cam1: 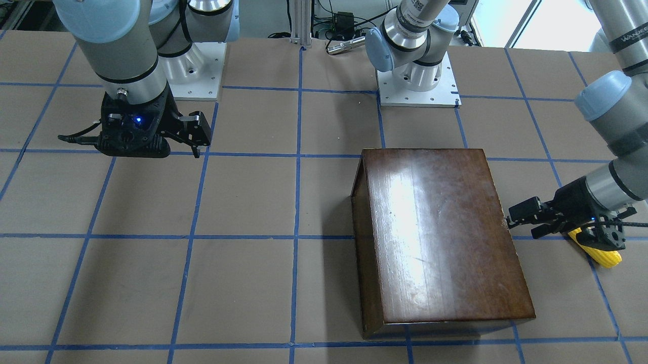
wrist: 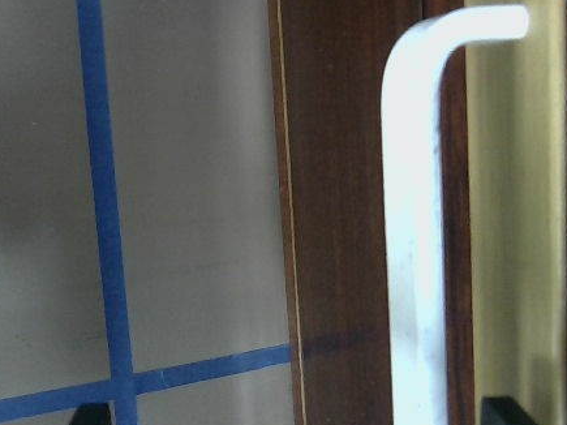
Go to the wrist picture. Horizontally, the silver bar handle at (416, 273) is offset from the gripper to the right.
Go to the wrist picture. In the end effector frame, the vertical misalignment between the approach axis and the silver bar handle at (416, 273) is 43mm up.
